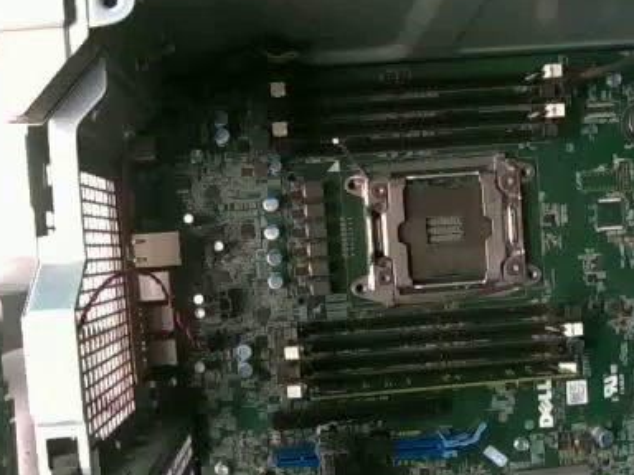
The spot at pixel (x=562, y=319) is at a depth of 34 cm.
From where the picture was taken, the spot at pixel (x=489, y=221) is about 35 cm away.
Looking through the camera, the motherboard at (x=618, y=272) is about 35 cm away.
The camera is separated from the CPU socket at (x=436, y=231) by 35 cm.
Taking depth into account, the spot at pixel (x=482, y=304) and the motherboard at (x=618, y=272) are 8 cm apart.
